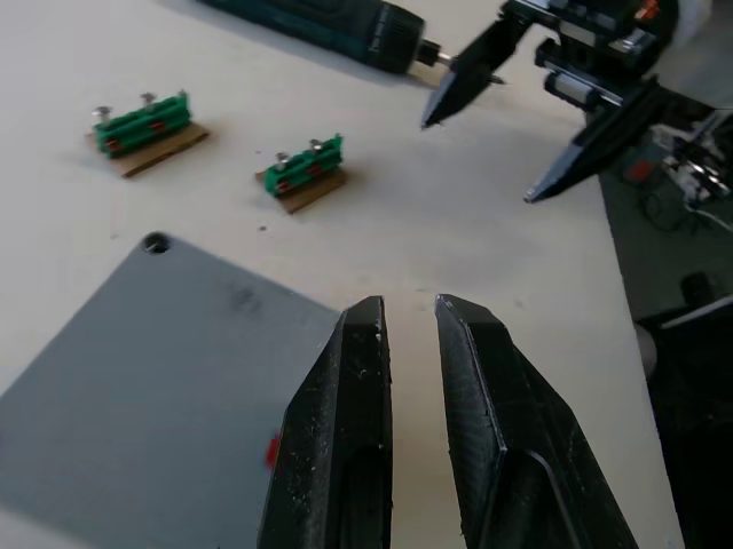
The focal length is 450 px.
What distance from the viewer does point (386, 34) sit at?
0.27 m

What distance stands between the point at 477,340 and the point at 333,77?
0.823 feet

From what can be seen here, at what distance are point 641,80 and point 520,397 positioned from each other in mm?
204

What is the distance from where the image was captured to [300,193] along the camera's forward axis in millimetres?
223

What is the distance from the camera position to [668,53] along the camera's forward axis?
0.20 meters

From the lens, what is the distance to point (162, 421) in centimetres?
10.6

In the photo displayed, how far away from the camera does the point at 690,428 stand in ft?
0.91

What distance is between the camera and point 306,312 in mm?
128

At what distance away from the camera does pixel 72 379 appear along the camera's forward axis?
0.11 meters

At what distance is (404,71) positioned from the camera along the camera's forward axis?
287 millimetres

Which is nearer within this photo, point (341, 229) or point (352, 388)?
point (352, 388)

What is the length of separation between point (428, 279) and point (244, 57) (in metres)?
0.17

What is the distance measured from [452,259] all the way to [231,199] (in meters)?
0.11

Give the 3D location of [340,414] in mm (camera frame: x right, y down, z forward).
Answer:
(-3, 19, 62)

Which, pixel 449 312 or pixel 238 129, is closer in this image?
pixel 449 312

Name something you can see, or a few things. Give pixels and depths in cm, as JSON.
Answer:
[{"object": "flat grey lid", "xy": [172, 353], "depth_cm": 11.5}]

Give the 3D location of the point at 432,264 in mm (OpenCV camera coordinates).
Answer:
(34, -6, 228)

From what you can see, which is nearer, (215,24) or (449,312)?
(449,312)
